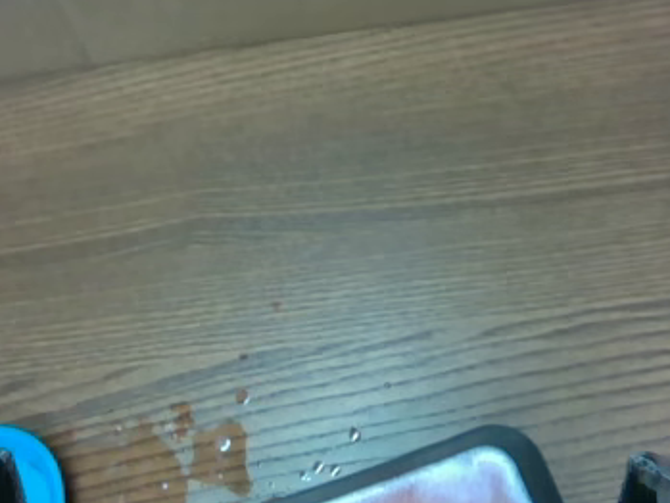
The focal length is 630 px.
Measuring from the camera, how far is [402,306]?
1.333 ft

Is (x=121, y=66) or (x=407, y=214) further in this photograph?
(x=121, y=66)

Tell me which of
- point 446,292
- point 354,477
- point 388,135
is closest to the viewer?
point 354,477

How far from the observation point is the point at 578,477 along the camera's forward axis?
0.36 metres

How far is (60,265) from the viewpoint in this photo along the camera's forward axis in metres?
0.43

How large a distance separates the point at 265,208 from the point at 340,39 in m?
0.16

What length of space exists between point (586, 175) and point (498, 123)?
7.3cm

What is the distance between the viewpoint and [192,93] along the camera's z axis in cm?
48.8

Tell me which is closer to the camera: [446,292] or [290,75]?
[446,292]

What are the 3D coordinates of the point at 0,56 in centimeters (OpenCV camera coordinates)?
(-26.6, -15.5, 48.5)

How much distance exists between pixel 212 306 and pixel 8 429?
14.3 centimetres

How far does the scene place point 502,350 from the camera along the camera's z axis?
39.1cm

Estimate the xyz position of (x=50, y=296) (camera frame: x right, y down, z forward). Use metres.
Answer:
(-0.196, 0.031, 0.421)

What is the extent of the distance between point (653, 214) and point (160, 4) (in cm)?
38.3

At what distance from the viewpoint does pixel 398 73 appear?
486mm

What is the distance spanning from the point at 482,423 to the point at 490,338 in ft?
0.17

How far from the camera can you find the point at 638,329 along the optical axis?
1.289 feet

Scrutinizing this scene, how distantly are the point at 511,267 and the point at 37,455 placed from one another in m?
0.32

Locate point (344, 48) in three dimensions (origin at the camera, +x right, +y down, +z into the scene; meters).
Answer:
(0.007, -0.162, 0.499)

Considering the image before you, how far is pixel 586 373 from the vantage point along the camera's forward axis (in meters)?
0.38

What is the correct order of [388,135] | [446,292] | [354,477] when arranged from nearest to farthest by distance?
[354,477], [446,292], [388,135]

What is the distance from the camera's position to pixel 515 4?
0.50m

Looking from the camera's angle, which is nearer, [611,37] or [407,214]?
[407,214]
